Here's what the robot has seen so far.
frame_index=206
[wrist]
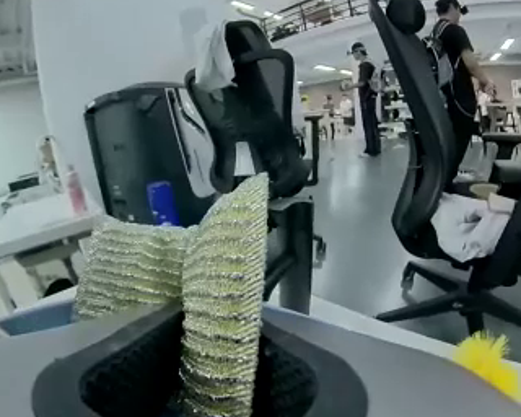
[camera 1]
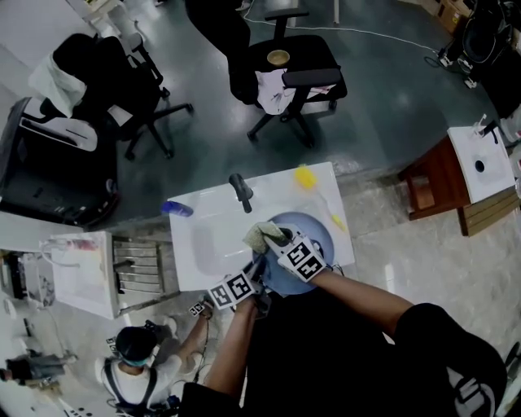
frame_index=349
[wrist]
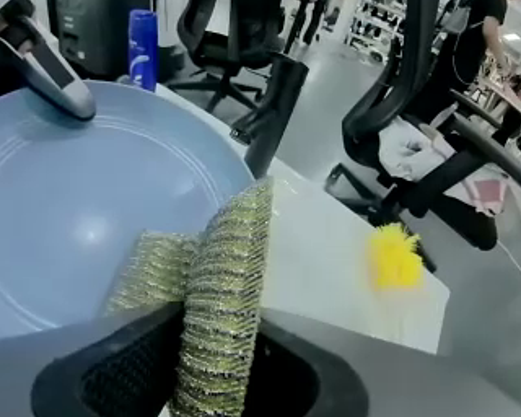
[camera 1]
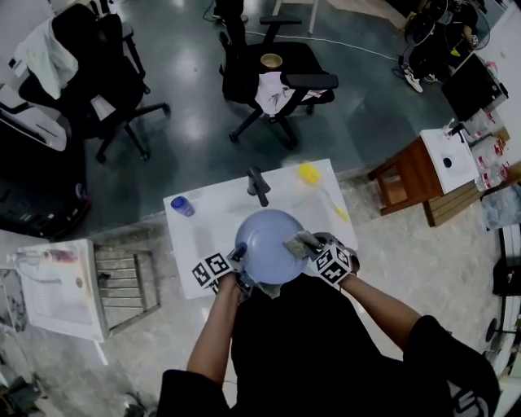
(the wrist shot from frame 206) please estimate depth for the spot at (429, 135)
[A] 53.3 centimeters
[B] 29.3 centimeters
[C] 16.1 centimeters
[A]

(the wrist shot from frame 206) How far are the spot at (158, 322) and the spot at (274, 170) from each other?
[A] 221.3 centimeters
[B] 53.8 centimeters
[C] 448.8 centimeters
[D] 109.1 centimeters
[D]

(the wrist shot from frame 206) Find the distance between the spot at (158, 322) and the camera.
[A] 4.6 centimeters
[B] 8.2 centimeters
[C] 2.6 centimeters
[B]

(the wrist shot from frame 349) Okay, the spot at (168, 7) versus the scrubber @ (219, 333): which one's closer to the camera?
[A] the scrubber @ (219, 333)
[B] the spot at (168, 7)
[A]

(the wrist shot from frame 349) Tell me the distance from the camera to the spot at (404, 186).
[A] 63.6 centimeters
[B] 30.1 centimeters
[A]

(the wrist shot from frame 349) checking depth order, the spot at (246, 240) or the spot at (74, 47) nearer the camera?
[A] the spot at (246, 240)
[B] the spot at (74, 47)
[A]

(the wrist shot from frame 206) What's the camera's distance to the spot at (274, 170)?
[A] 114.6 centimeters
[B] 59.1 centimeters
[A]

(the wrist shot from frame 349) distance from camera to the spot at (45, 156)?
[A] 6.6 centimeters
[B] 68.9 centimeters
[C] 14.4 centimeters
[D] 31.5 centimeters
[C]

